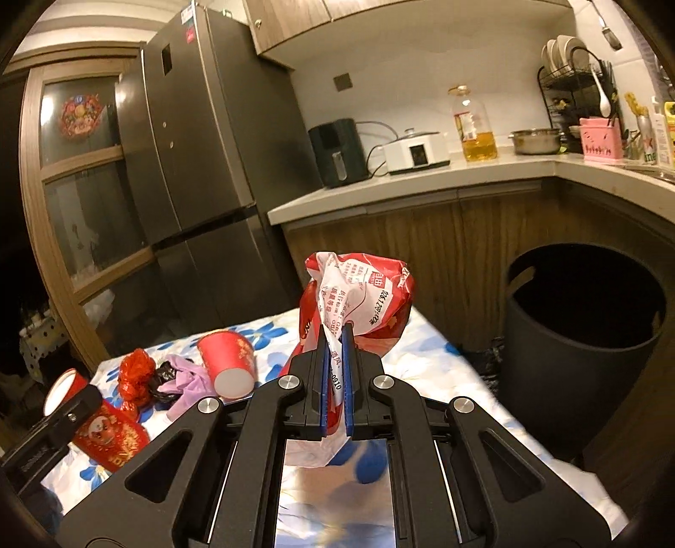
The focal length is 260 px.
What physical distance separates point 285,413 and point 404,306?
0.091 m

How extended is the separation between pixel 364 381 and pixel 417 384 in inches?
8.10

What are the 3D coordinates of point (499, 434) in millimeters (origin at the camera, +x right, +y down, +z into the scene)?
(42, 42, 48)

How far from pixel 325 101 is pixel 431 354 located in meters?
1.333

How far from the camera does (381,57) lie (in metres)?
0.949

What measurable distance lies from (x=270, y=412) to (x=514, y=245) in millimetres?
859

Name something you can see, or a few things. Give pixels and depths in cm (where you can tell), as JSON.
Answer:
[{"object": "red cup", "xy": [227, 363], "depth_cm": 26.9}, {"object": "snack bag", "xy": [359, 295], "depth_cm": 13.6}, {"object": "black bin", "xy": [583, 333]}]

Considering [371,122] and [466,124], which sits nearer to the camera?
[466,124]

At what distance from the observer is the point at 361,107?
3.637 ft

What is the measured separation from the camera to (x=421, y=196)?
2.365 ft

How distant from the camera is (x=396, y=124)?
1.095m

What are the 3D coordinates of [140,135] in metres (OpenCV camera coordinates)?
(-0.877, -0.611, 0.775)

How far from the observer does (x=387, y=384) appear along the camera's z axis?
0.074m

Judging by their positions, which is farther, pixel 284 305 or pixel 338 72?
pixel 338 72

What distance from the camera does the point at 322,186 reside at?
1321 millimetres

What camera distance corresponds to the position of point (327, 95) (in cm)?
112.8

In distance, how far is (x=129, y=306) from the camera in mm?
1002

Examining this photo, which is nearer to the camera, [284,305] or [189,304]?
[284,305]
